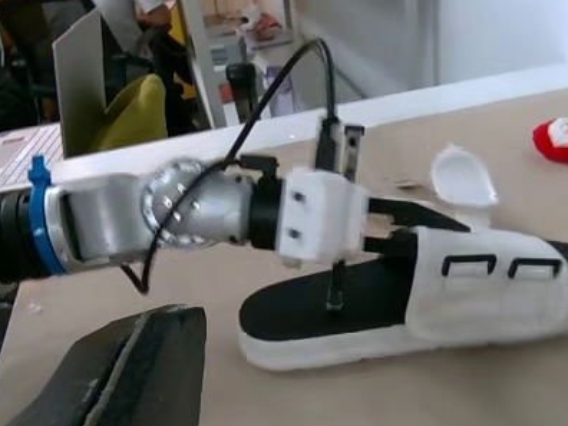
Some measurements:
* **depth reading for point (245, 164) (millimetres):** 355
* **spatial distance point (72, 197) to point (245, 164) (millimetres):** 105
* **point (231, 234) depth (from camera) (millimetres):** 334
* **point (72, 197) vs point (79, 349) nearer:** point (79, 349)
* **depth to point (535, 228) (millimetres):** 458
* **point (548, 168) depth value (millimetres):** 555
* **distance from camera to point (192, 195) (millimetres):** 336
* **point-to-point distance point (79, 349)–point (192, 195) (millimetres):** 264
